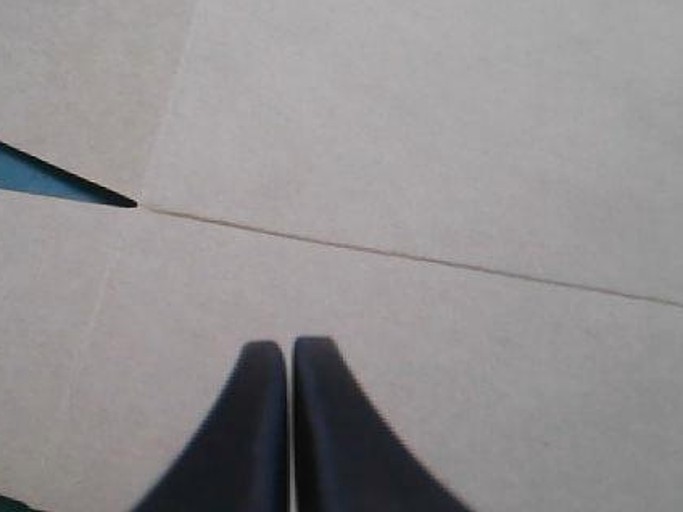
[INFO] camera depth of the spot at pixel (221, 285): 0.263m
[INFO] depth offset the spot at pixel (202, 111) relative to the spot at pixel (284, 498): 0.196m
[INFO] d(the spot at pixel (200, 68), the spot at pixel (202, 111)): 0.021m
[INFO] the spot at pixel (34, 8) distance from viewpoint: 0.308m
[INFO] dist the spot at pixel (34, 8) to the spot at pixel (284, 498): 0.273m
